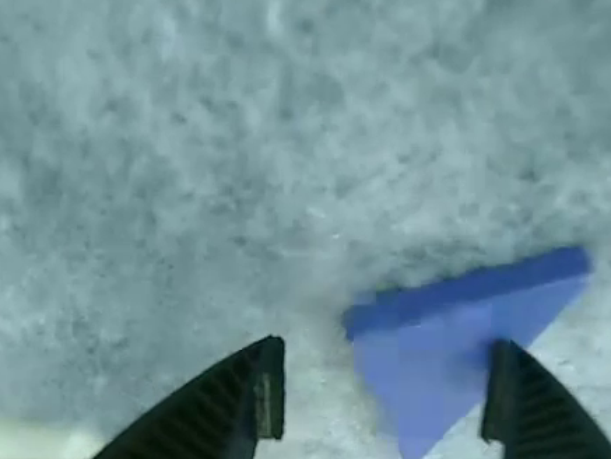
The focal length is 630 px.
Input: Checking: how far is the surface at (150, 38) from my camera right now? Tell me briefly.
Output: Looks like 10.7 cm.
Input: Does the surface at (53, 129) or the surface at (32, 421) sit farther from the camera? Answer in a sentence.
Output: The surface at (32, 421) is the more distant one.
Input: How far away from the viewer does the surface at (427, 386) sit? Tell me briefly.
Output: Around 12.7 cm.
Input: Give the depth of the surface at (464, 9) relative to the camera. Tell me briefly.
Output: About 9.5 cm.
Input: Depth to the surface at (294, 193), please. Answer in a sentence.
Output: That's 11.8 cm.
